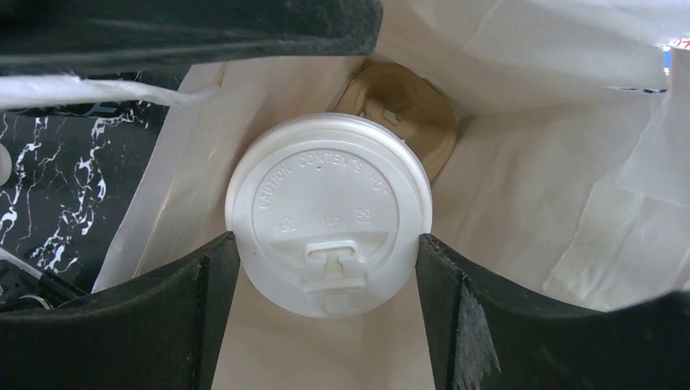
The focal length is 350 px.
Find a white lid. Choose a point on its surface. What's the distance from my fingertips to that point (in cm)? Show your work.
Where the fingertips would meet: pixel (326, 240), depth ≈ 14.9 cm
White lid: pixel (329, 197), depth ≈ 13.3 cm
Ahead = object depth - fingertip depth = 13.3 - 14.9 = -1.6 cm
Right of the fingertips ≈ 0.2 cm
Down from the fingertips ≈ -1.8 cm
Straight-line distance = √(ahead² + right² + down²) = √((-1.6)² + 0.2² + (-1.8)²) = 2.4 cm
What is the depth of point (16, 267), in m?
0.465
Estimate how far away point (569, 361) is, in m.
0.054
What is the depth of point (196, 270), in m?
0.103
